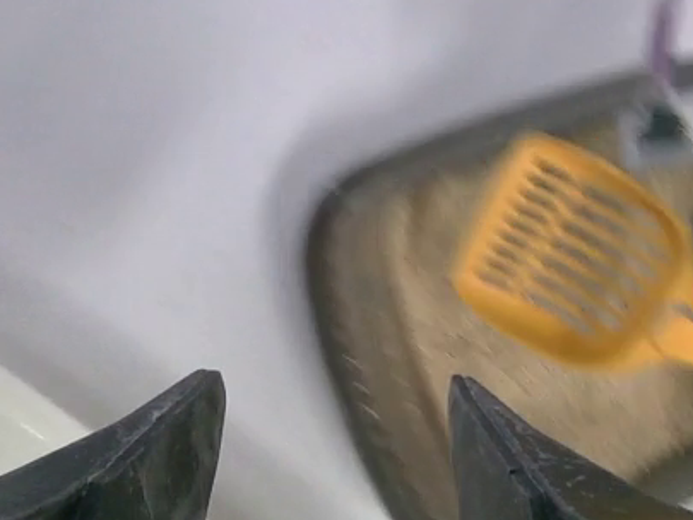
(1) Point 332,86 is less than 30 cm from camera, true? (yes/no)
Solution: no
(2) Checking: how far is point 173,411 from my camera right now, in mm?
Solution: approx. 116 mm
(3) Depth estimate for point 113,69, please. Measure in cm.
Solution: approx. 44.7 cm
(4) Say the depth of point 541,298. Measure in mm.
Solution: approx. 356 mm
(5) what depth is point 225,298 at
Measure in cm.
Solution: approx. 42.9 cm
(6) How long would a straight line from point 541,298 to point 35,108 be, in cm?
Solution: approx. 33.2 cm
